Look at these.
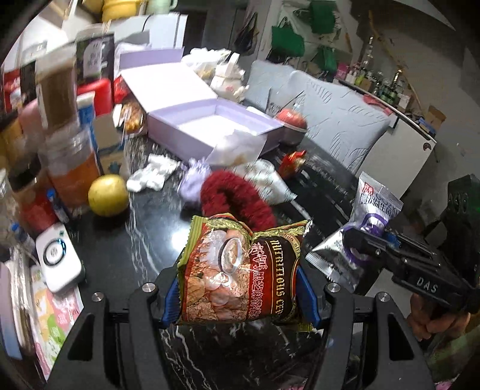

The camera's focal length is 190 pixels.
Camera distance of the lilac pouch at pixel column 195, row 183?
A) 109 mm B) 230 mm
B) 230 mm
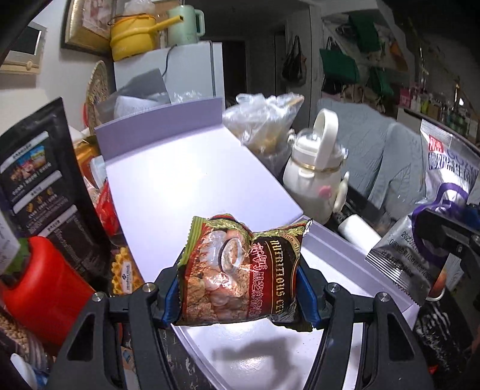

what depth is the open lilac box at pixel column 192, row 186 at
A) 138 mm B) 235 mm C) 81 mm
B) 235 mm
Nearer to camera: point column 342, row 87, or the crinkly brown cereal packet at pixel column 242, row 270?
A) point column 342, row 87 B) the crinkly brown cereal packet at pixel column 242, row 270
B) the crinkly brown cereal packet at pixel column 242, row 270
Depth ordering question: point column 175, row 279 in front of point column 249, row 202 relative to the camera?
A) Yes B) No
A) Yes
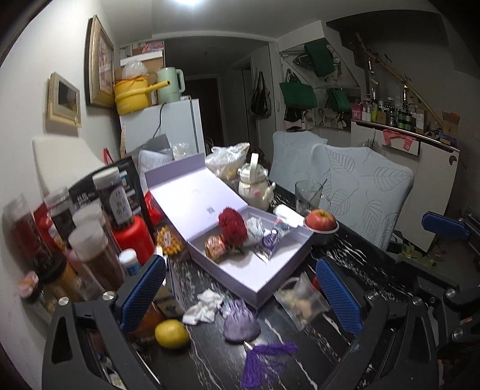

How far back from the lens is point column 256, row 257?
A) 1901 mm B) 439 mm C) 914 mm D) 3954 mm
B) 439 mm
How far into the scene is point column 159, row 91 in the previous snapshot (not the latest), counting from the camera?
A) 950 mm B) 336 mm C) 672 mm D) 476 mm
B) 336 mm
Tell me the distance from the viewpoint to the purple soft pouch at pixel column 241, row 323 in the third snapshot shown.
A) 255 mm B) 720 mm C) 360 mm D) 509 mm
A) 255 mm
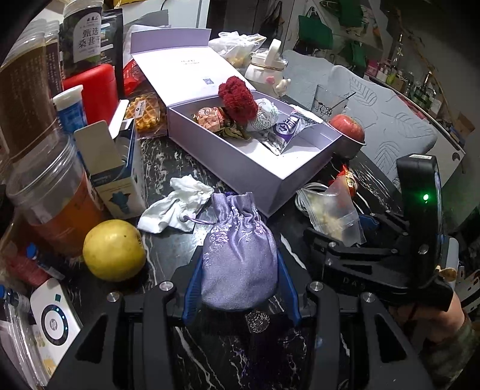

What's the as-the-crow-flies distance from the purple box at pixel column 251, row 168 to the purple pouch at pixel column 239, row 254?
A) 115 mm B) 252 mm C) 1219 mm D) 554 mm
A) 115 mm
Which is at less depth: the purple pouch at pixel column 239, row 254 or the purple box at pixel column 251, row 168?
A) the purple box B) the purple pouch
B) the purple pouch
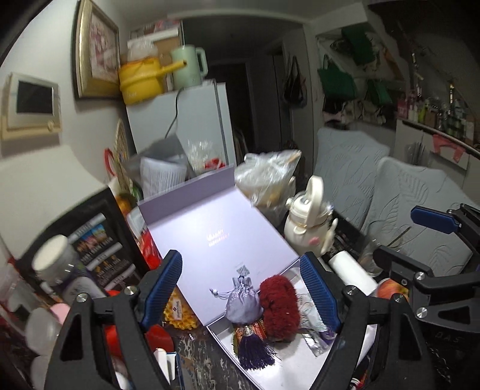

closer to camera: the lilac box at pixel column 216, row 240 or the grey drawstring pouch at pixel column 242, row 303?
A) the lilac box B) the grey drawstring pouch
B) the grey drawstring pouch
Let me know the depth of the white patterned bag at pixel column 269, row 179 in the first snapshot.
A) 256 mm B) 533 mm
A) 256 mm
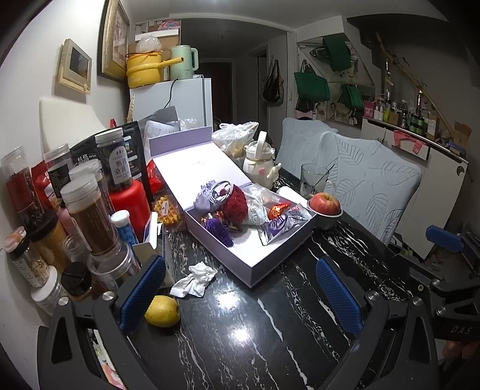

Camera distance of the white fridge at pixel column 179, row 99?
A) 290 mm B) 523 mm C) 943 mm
C) 943 mm
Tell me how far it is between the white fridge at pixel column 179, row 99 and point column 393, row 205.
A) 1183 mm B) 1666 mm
A) 1183 mm
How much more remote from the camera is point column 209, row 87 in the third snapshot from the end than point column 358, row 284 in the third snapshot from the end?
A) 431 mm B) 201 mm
B) 201 mm
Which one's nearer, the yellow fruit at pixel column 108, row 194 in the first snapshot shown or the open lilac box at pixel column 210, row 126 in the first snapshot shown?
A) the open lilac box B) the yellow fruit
B) the yellow fruit
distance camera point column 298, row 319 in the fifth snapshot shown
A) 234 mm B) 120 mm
A) 234 mm
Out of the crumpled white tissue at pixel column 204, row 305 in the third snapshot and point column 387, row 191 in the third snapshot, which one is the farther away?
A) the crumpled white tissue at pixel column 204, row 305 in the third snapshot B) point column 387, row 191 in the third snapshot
B) point column 387, row 191 in the third snapshot
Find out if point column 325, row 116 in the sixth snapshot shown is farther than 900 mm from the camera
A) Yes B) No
A) Yes
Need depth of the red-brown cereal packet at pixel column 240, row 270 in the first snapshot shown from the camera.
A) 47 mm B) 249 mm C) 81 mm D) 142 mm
C) 81 mm
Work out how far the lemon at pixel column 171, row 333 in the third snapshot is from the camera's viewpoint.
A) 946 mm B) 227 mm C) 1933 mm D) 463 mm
B) 227 mm
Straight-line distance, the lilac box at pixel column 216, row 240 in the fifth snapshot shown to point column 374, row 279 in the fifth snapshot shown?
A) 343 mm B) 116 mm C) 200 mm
A) 343 mm
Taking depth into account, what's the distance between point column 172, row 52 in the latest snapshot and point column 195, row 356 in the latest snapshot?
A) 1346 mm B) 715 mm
A) 1346 mm
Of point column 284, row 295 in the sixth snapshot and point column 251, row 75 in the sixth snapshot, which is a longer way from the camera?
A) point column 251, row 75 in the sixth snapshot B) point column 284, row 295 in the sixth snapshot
A) point column 251, row 75 in the sixth snapshot
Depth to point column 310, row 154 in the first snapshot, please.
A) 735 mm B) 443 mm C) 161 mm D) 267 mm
B) 443 mm
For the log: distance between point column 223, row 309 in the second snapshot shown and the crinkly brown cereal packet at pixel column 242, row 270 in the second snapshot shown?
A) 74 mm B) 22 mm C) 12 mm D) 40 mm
B) 22 mm
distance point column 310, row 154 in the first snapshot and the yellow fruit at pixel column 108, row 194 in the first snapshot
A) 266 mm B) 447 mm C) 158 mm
B) 447 mm
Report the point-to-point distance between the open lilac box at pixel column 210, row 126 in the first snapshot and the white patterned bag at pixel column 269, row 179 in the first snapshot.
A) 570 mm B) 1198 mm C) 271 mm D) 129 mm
C) 271 mm
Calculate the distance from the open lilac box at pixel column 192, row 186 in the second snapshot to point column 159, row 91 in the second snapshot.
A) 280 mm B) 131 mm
A) 280 mm
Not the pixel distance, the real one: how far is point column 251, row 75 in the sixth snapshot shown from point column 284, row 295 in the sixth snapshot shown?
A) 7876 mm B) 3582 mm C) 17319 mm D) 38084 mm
B) 3582 mm
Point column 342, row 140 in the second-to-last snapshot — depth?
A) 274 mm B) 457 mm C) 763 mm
C) 763 mm
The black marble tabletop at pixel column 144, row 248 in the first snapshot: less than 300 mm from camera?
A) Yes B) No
A) Yes
